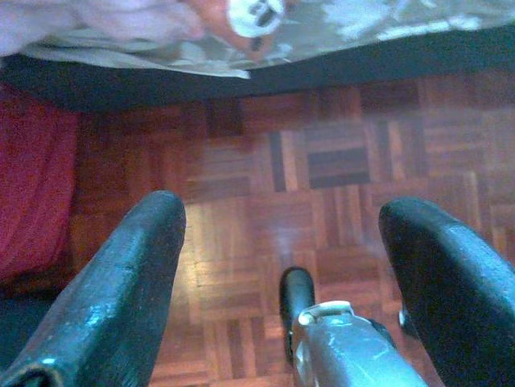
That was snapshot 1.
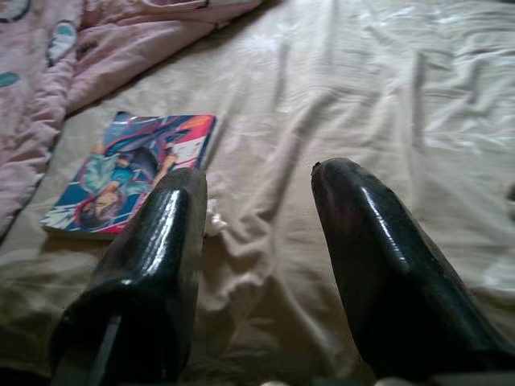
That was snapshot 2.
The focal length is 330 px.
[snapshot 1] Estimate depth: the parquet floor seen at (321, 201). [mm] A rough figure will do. Estimated at 679 millimetres.
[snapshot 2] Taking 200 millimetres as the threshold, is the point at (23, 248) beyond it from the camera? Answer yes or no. Yes.
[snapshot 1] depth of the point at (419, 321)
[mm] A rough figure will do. About 79 millimetres.
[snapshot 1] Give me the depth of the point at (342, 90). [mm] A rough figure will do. It's roughly 683 millimetres from the lens.
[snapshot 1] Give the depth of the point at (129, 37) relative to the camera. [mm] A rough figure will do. Around 287 millimetres.
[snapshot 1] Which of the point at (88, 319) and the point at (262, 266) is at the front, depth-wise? The point at (88, 319) is nearer the lens.
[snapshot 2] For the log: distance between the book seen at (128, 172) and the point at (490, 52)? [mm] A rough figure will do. That's roughly 615 millimetres.
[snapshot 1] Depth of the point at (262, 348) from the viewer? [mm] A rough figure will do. That's 672 millimetres.
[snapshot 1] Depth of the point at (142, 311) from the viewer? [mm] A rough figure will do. Its depth is about 64 millimetres.
